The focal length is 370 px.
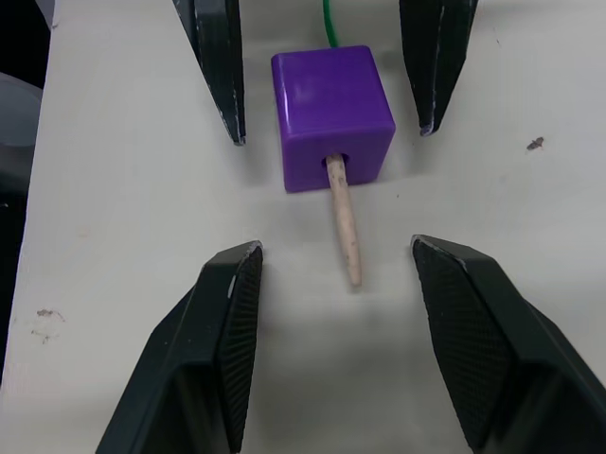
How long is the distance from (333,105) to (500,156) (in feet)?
0.189

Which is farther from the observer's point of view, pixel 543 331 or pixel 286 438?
pixel 286 438

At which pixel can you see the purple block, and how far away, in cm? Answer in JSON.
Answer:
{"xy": [332, 91], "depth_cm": 9.4}

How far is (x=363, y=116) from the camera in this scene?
91mm

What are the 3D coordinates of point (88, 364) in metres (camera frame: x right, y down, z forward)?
(-0.054, 0.035, 0.092)

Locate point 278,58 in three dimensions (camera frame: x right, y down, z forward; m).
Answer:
(-0.007, -0.045, 0.099)

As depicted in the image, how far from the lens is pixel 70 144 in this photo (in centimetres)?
11.6

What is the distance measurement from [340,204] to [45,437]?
3.52 inches

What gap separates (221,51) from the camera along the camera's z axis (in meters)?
0.092

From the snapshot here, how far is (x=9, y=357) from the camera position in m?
0.093

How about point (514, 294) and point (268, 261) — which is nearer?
point (514, 294)

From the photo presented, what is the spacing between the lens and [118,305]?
0.321 feet

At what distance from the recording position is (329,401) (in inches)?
3.51

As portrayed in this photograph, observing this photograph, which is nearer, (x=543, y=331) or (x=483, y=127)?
(x=543, y=331)

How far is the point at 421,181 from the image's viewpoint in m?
0.110

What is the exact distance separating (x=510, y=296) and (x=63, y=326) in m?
0.105

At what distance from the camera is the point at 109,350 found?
93 mm
